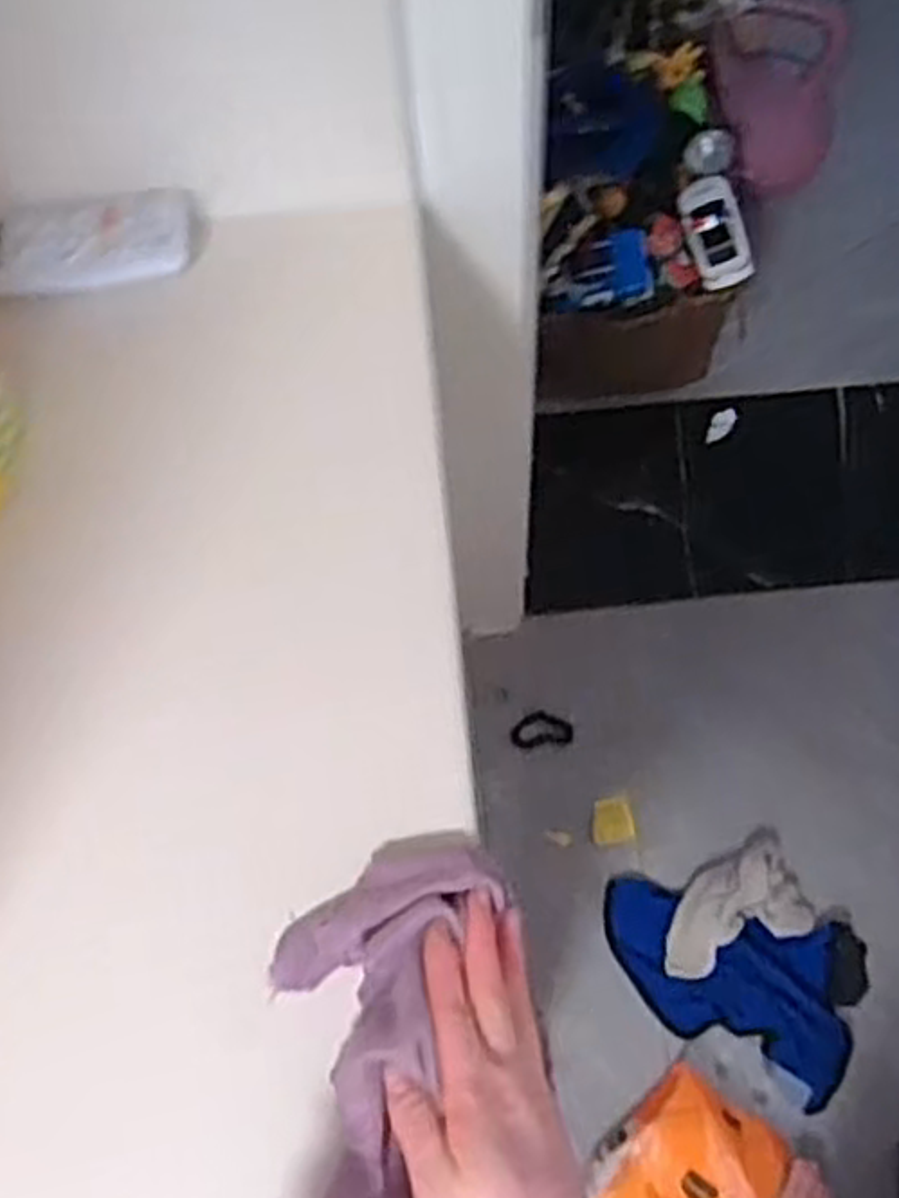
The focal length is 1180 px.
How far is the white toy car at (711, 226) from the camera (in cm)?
138.5
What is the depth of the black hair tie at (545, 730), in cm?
140.1
